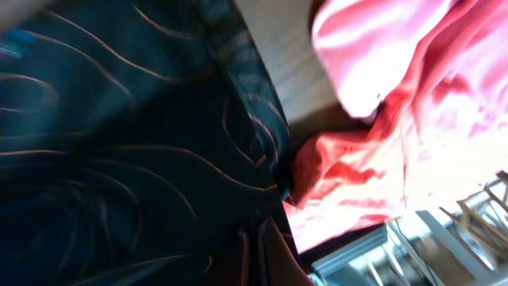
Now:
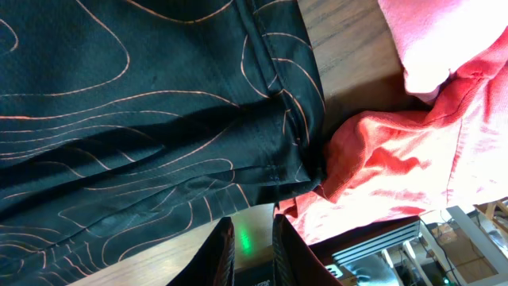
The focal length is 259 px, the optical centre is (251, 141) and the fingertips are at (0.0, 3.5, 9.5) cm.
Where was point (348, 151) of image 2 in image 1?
[309, 166]
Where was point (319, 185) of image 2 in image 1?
[288, 196]
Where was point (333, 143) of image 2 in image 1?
[298, 160]
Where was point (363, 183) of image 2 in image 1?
[329, 193]
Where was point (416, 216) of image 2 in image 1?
[382, 223]
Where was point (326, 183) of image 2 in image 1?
[293, 193]
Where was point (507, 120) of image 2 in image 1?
[435, 134]
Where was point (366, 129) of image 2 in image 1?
[323, 148]
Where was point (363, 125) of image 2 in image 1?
[319, 144]
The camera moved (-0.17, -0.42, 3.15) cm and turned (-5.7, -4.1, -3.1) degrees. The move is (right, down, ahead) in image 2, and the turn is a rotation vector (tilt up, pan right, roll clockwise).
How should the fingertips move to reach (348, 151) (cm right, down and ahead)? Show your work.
Same point in image 1: (309, 166)
Lens distortion: small
With the camera's turn undone = (309, 166) rotated by (5.7, 4.1, 3.1) degrees = (328, 144)
Parallax in x = 328 − 348 = -20 px
Pixels from centre = 328 − 251 = 77 px
Depth = (focal length × move right − pixels from centre × move ahead) / parallax = (259 × (-0.17) − 77 × 3.15) / (-20) = (-44.03 − 242.55) / (-20) = -286.58 / (-20) = 14.3 cm
Right of the camera = (x − centre x) × depth / focal length = (348 − 251) × 14.3 / 259 = 5.4 cm
Down from the camera = (y − centre y) × depth / focal length = (151 − 141) × 14.3 / 259 = 0.6 cm
From the fingertips = (right, down, depth) − fingertips = (5.4, 0.6, 14.3) − (0.0, 3.5, 9.5) = (5.4, -2.9, 4.8) cm
Would closing now pinch that exact spot? no
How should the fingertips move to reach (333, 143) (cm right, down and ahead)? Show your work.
Same point in image 1: (298, 160)
Lens distortion: small
With the camera's turn undone = (298, 160) rotated by (5.7, 4.1, 3.1) degrees = (317, 137)
Parallax in x = 317 − 333 = -16 px
Pixels from centre = 317 − 251 = 66 px
Depth = (focal length × move right − pixels from centre × move ahead) / parallax = (259 × (-0.17) − 66 × 3.15) / (-16) = (-44.03 − 207.9) / (-16) = -251.93 / (-16) = 15.7 cm
Right of the camera = (x − centre x) × depth / focal length = (333 − 251) × 15.7 / 259 = 5.0 cm
Down from the camera = (y − centre y) × depth / focal length = (143 − 141) × 15.7 / 259 = 0.1 cm
From the fingertips = (right, down, depth) − fingertips = (5.0, 0.1, 15.7) − (0.0, 3.5, 9.5) = (5.0, -3.4, 6.2) cm
Would closing now pinch that exact spot? no
